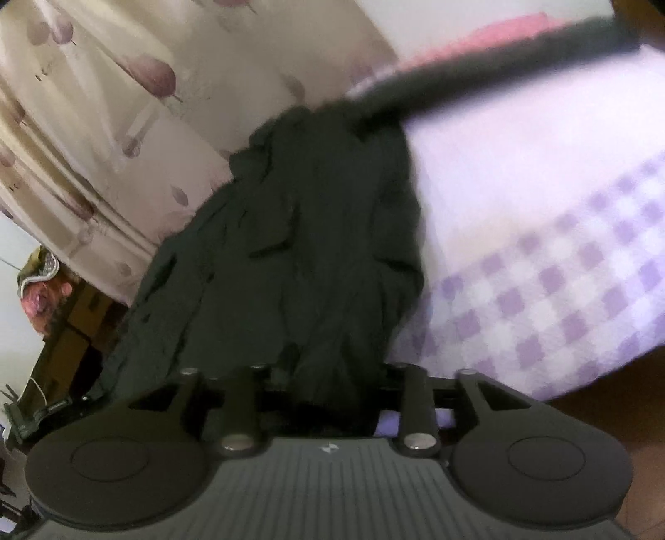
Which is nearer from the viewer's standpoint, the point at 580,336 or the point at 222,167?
the point at 580,336

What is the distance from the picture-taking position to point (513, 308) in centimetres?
13.9

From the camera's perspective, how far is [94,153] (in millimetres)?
672

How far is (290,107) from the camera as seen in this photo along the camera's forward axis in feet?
2.055

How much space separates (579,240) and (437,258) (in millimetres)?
90

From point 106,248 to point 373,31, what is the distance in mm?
1217

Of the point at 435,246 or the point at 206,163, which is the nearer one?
the point at 435,246

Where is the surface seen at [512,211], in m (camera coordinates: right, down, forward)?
(0.113, -0.044, 0.169)

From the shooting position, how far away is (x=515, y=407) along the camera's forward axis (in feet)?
0.225

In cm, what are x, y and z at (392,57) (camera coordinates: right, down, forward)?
(12.4, -47.0, 52.0)

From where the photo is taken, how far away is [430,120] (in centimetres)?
31.2

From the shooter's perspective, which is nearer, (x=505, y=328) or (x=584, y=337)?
(x=584, y=337)

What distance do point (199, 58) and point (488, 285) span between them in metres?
0.717

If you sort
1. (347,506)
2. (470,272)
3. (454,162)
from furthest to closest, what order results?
1. (454,162)
2. (470,272)
3. (347,506)

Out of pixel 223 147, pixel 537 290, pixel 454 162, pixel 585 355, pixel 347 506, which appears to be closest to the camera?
pixel 347 506

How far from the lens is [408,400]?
0.246 ft

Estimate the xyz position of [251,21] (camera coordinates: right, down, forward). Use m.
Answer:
(-0.163, -0.518, 0.440)

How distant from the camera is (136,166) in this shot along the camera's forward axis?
2.486ft

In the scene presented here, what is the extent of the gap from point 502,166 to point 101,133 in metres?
0.987

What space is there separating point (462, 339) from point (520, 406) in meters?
0.084

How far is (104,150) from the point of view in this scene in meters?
0.681

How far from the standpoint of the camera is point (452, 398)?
0.284 feet

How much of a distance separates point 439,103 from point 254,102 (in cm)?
46.5
